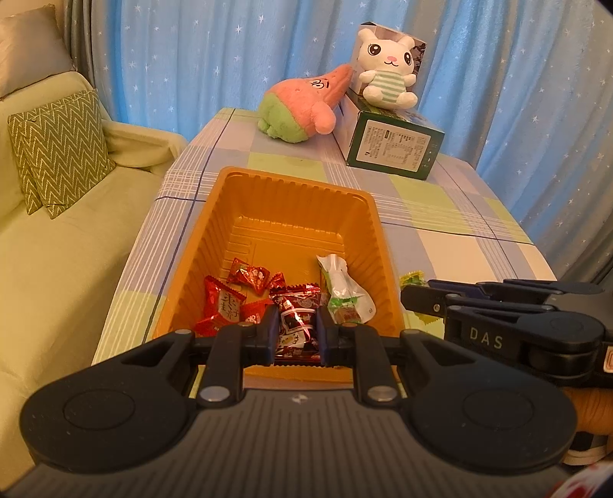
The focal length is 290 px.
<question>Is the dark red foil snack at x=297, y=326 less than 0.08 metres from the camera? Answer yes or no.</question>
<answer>No.</answer>
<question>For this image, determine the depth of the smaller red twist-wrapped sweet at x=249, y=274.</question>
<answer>0.315 metres.</answer>
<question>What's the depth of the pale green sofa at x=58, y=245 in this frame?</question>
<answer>0.668 metres.</answer>
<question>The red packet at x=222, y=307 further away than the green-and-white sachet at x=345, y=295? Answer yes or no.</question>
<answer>No.</answer>
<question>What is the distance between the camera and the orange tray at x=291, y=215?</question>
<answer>0.407 metres.</answer>
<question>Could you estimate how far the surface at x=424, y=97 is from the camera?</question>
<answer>0.787 metres.</answer>
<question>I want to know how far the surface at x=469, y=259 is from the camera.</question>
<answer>0.445 metres.</answer>
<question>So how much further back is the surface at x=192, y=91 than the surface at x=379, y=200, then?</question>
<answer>0.441 metres.</answer>
